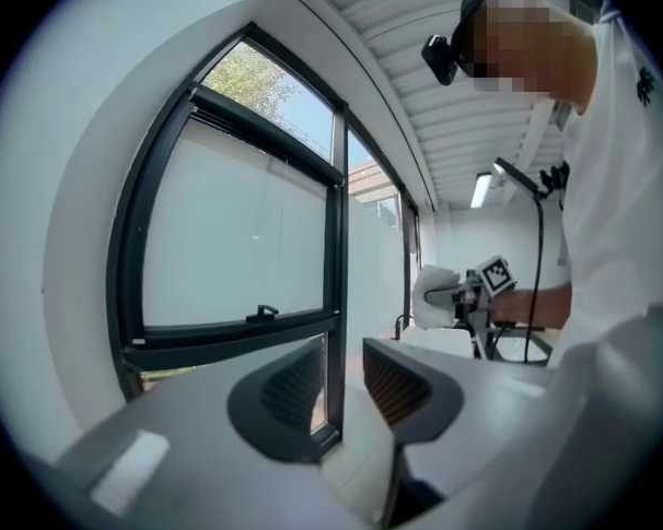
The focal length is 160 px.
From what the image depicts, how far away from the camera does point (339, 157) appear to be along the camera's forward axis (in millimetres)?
852

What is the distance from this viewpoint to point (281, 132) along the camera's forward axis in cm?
52.6

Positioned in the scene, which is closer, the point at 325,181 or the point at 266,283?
the point at 266,283

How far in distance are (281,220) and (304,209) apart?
140 mm

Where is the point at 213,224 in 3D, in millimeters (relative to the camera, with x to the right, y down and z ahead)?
(-358, -121, 431)

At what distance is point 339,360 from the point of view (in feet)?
2.347

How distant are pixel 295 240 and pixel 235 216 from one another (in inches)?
10.16

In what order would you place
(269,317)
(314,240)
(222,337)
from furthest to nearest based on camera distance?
(314,240) > (269,317) > (222,337)

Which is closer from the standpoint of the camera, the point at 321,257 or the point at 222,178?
the point at 222,178

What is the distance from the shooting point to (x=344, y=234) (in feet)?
2.634

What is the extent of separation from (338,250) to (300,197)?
30.4 centimetres

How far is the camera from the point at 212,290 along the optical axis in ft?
1.395

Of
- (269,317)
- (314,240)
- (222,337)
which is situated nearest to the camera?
(222,337)

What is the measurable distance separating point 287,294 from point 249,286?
156 mm

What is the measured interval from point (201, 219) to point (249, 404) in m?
0.536

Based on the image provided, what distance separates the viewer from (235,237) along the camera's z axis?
0.485 metres

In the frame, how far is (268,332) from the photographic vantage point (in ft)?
1.586

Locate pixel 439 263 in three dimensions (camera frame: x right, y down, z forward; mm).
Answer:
(1690, -8, 2329)

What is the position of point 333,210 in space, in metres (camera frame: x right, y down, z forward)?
(0.009, -0.280, 0.816)

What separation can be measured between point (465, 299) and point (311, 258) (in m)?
0.589

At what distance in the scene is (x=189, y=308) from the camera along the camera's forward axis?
37.1 centimetres

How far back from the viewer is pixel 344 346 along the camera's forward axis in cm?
74.7

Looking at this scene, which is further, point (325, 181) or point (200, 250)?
point (325, 181)
